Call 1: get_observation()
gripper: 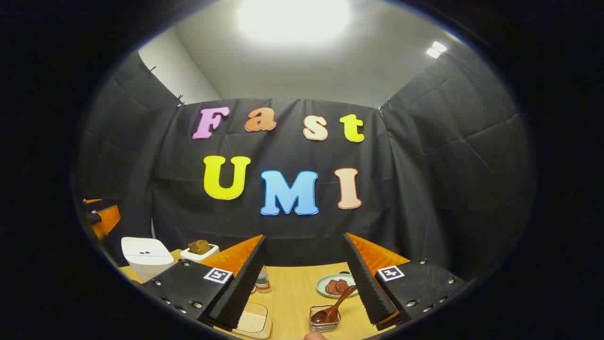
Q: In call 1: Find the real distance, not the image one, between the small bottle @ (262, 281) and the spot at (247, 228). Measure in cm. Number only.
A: 49.5
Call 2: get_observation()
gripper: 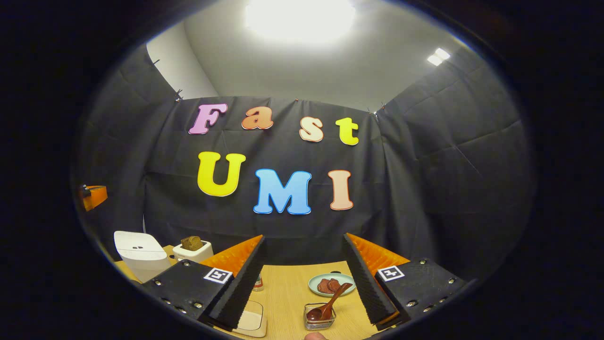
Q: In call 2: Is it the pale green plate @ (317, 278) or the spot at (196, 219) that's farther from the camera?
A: spot at (196, 219)
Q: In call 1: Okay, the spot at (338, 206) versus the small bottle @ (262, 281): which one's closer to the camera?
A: small bottle @ (262, 281)
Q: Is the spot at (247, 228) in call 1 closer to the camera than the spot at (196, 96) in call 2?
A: Yes
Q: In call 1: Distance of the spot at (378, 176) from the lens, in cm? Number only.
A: 103.0
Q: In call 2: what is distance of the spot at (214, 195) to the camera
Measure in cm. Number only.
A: 86.1
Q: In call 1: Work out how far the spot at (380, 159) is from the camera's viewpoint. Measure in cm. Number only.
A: 106.9
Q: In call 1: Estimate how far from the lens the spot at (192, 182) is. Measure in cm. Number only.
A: 85.9
